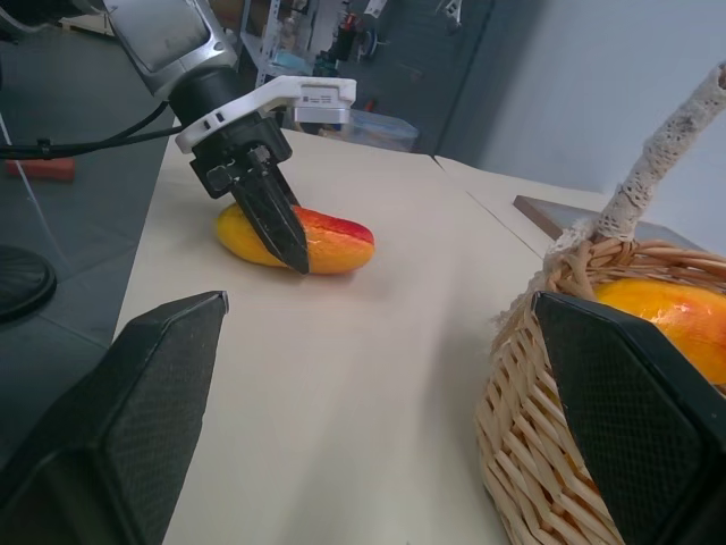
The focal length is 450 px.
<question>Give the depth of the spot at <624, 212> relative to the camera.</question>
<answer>~21.8 centimeters</answer>
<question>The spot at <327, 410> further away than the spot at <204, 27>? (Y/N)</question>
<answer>N</answer>
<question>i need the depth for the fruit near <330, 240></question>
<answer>~30.0 centimeters</answer>
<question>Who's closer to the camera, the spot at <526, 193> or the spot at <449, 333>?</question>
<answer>the spot at <449, 333></answer>
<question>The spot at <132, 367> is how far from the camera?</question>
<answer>~6.3 centimeters</answer>
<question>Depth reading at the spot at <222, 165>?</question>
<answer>~27.2 centimeters</answer>
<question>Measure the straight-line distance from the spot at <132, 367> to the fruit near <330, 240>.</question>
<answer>~24.0 centimeters</answer>
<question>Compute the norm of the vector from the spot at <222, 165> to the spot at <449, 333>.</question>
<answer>~18.4 centimeters</answer>
